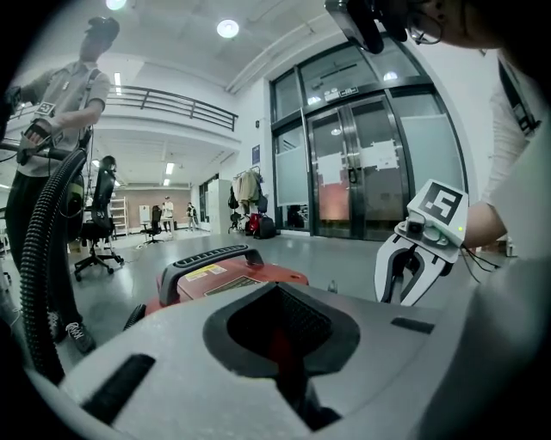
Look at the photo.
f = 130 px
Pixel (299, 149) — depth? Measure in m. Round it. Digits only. 2.7
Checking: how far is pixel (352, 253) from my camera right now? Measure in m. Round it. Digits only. 1.4
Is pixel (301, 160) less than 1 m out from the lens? No.
